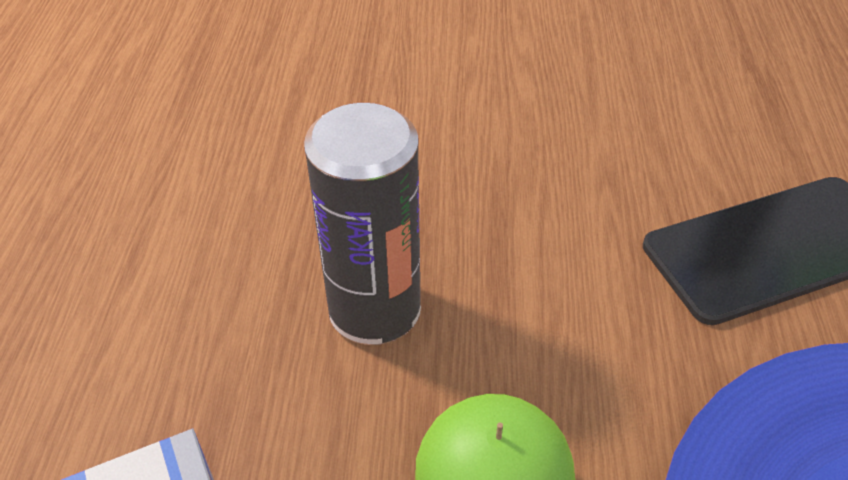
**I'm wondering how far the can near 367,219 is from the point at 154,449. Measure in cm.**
about 13.6cm

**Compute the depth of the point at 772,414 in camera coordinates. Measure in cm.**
about 43.0cm

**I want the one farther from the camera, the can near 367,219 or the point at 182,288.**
the point at 182,288

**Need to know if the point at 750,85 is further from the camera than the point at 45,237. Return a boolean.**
true

